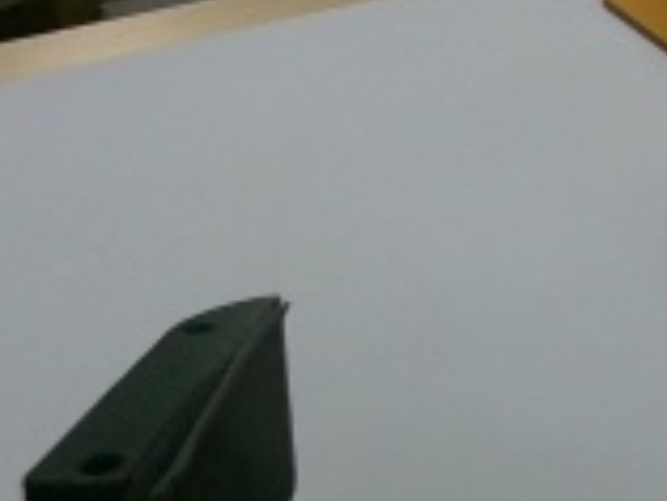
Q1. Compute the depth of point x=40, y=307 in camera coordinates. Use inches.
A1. Roughly 9.9 in

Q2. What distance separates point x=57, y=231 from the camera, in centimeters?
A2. Roughly 27.9 cm

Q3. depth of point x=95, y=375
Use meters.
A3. Roughly 0.230 m

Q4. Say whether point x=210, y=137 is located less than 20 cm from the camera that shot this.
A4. No

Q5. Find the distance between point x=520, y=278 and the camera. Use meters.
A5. Roughly 0.236 m

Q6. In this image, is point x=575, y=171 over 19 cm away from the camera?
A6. Yes

